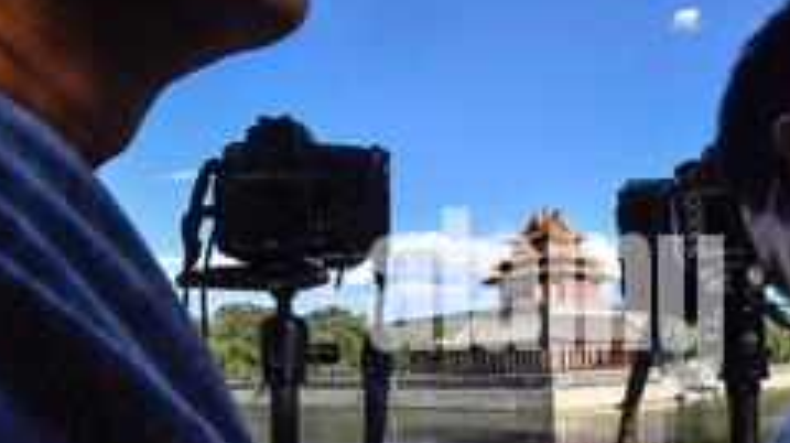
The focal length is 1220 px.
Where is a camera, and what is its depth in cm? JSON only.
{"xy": [679, 242], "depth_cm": 107.9}
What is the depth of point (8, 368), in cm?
35.6
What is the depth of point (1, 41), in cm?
49.0
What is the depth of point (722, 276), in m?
1.089
